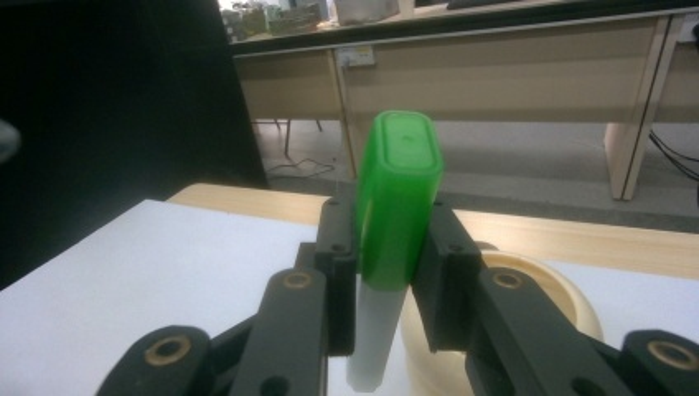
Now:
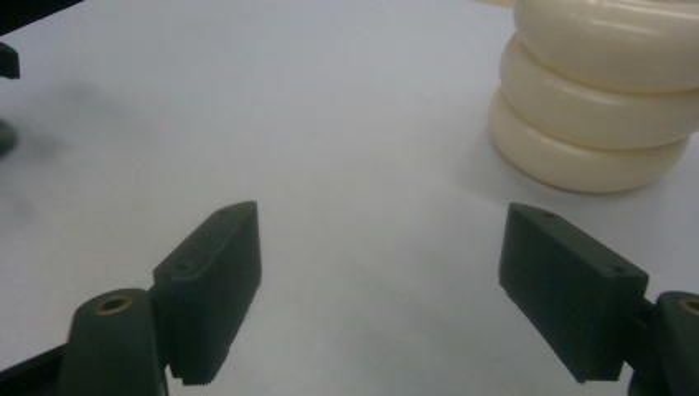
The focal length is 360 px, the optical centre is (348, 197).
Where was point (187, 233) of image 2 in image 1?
out of view
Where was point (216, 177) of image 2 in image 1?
out of view
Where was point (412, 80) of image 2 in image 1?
hidden
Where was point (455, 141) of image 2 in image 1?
out of view
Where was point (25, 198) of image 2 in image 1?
out of view
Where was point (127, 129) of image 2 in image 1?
out of view
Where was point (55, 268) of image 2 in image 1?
out of view
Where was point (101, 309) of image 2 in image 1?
on the gripper
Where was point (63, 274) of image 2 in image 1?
out of view
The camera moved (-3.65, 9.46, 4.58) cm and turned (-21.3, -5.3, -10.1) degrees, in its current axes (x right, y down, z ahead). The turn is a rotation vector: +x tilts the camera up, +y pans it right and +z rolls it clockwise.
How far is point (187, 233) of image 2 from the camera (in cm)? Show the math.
Same point in image 1: out of view, so can't triangulate
Estimated depth ≈ 21.4 cm
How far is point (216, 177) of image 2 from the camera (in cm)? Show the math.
Same point in image 1: out of view, so can't triangulate
Estimated depth ≈ 24.2 cm
